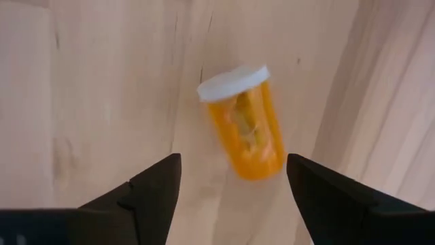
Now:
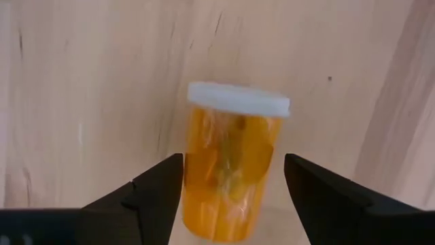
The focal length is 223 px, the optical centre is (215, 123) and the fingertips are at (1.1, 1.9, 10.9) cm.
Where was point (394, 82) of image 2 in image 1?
[348, 60]
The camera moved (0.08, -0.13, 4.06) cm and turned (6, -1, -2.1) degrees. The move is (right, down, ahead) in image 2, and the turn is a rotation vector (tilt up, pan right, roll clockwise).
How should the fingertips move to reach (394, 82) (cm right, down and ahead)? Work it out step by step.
In image 1: (348, 60)
Lens distortion: small
Corrected for the turn = (348, 60) rotated by (-6, 1, 2.1) degrees = (352, 89)
Shift in x = 352 - 394 = -42 px
Pixels from centre = 352 - 215 = 137 px
Depth = (focal length · move right - pixels from centre · move ahead) / shift = (223 · 0.08 - 137 · 4.06) / (-42) = (17.84 - 556.22) / (-42) = -538.38 / (-42) = 12.8 cm
Right of the camera ≈ 10.5 cm
Down from the camera ≈ -2.4 cm
From the fingertips = (right, down, depth) - fingertips = (10.5, -2.4, 12.8) - (1.1, 1.9, 10.9) = (9.4, -4.3, 1.9) cm
Between the fingers? no
